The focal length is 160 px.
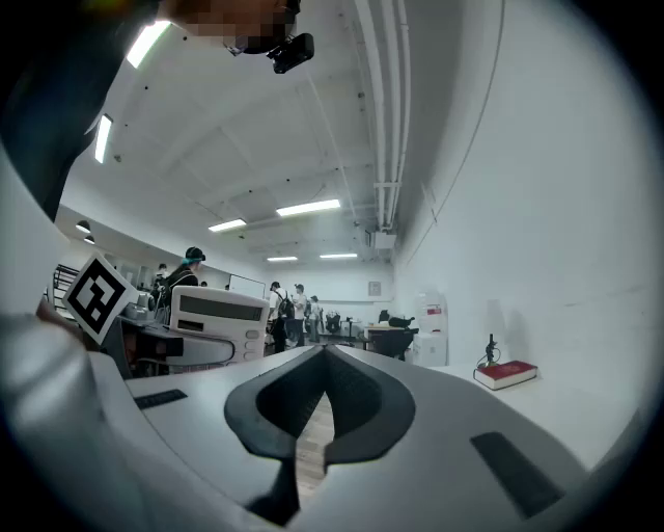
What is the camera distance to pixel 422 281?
7.472 feet

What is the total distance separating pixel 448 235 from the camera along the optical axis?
135.4cm

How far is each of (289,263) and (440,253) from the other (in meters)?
5.256

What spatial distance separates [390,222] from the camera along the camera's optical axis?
9.853ft

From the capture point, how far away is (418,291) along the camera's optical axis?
163.5cm

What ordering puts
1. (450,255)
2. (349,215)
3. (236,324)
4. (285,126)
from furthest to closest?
(349,215)
(285,126)
(450,255)
(236,324)

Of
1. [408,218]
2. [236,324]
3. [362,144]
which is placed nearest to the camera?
[236,324]

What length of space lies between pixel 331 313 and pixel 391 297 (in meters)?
2.259

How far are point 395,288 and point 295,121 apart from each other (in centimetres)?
530.4

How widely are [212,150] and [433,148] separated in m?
3.674

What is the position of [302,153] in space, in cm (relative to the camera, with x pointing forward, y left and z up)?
(246.3, 49.0, 201.7)

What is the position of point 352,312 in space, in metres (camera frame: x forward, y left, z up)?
(5.544, -0.828, -1.737)

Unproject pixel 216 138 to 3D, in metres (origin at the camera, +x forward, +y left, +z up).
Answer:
(1.979, 2.037, 2.268)

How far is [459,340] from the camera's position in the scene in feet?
3.501

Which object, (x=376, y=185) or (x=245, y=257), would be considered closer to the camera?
(x=376, y=185)

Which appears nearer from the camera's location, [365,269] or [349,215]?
[349,215]

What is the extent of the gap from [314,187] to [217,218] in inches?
139.23

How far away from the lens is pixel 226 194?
11.163 feet

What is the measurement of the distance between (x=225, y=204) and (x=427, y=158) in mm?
4699

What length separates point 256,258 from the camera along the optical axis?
6.154m

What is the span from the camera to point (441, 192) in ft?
4.593

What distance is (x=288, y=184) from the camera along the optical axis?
3188mm
